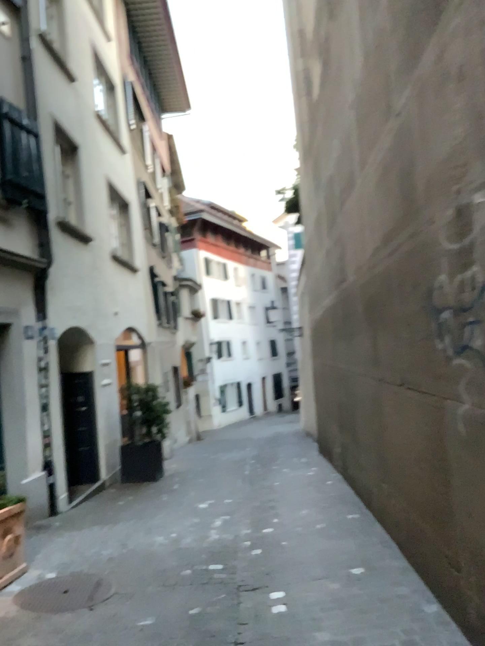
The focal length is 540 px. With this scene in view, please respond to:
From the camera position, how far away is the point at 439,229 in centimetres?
258

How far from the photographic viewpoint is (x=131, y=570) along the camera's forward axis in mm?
4188

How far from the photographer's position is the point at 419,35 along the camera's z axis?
2729 mm

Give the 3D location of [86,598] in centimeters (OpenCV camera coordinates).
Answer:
(-106, 192, 369)

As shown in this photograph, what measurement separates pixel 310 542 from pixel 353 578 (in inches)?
34.5

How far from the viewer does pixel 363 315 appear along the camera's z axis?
15.8 feet

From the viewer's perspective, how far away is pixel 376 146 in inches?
154

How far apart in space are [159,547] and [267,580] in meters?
1.34

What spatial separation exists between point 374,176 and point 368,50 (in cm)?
90

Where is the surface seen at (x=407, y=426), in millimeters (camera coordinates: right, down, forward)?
(1082, 724, 3549)

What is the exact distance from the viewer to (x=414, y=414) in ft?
11.0

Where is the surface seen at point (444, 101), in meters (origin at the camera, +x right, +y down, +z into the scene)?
(0.91, -0.96, 2.42)

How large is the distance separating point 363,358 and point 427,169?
250 centimetres

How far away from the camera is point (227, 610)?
10.8ft

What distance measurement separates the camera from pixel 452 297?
248 centimetres

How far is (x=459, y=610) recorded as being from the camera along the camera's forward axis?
8.93 ft
